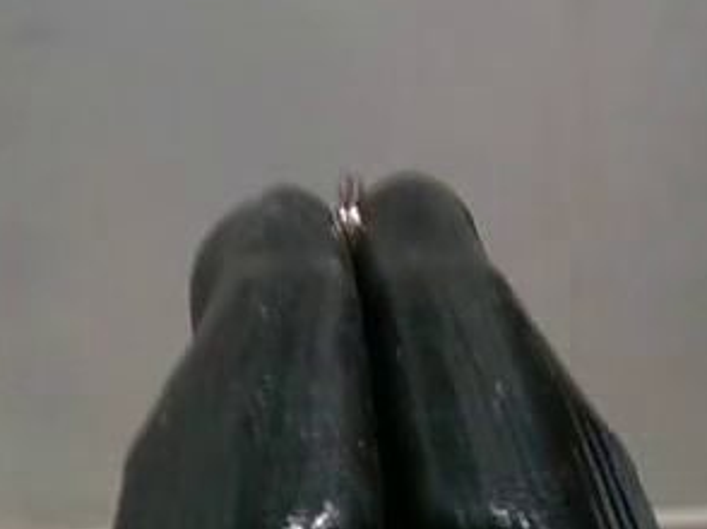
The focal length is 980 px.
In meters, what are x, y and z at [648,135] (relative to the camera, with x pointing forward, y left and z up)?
(0.848, -0.249, 0.111)

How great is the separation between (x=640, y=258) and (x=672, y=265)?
29 millimetres

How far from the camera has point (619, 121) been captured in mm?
841

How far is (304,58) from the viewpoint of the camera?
0.812 meters

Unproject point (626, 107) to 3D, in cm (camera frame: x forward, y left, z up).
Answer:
(83.6, -22.8, 13.4)

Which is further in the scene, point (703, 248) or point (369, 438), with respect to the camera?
point (703, 248)

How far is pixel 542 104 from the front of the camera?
0.834 meters

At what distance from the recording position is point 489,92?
82.9 cm

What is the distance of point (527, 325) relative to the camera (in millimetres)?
73

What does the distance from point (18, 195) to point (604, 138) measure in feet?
1.713

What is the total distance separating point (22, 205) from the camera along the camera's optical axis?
0.867 metres

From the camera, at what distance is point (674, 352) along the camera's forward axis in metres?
0.946

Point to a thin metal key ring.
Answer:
(347,195)

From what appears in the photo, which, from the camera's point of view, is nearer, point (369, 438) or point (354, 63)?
point (369, 438)

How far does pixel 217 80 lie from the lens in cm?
81.8

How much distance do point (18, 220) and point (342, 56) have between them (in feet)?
1.100

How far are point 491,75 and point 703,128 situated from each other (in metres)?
0.186
